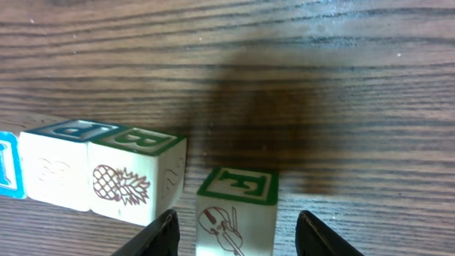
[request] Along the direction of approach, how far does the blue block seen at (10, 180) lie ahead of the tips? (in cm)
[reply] 1.3
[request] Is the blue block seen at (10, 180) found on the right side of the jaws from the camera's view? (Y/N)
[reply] N
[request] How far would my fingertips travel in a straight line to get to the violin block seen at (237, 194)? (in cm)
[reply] 1.5
